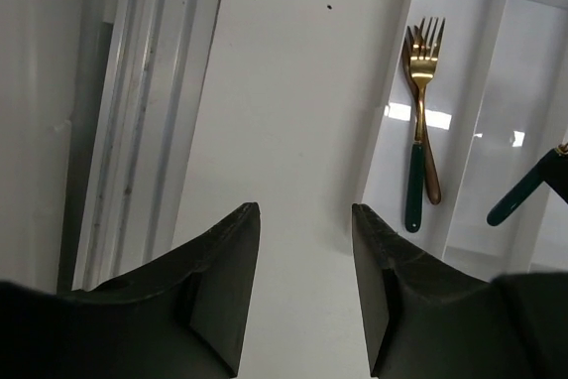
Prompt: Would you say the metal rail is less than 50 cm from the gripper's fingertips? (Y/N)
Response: Y

